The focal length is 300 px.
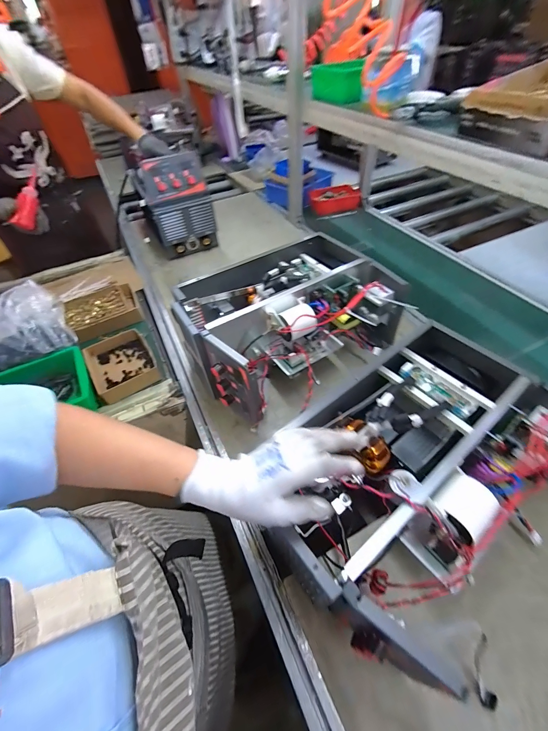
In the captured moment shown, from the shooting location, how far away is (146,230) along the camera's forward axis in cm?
126.0

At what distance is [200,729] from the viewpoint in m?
0.401

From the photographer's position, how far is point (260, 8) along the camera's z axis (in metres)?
1.615

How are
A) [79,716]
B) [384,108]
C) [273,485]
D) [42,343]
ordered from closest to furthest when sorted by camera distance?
[79,716], [273,485], [42,343], [384,108]

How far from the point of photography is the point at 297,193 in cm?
122.0

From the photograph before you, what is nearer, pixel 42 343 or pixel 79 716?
pixel 79 716

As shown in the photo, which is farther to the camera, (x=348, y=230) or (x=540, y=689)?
(x=348, y=230)

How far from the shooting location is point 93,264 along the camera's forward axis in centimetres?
110.9

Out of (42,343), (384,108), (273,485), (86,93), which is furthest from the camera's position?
(86,93)

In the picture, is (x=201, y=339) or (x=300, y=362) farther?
(x=300, y=362)

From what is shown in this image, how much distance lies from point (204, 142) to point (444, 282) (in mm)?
2063

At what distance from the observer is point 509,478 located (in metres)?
0.405

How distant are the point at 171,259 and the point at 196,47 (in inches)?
65.53

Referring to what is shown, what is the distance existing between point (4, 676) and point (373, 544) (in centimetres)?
30.1

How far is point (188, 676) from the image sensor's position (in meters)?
0.261

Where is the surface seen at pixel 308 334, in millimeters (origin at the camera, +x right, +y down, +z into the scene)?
(78, -69, 679)

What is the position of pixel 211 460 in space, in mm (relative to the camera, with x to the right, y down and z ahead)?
(-69, 105, 335)

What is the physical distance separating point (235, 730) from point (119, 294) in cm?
122.2

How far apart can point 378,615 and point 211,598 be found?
35.8 centimetres

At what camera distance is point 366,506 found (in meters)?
0.541

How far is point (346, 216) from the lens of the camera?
1310mm

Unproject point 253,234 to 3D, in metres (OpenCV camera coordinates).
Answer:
(-0.096, -0.627, 1.443)

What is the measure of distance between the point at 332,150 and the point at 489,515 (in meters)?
2.097
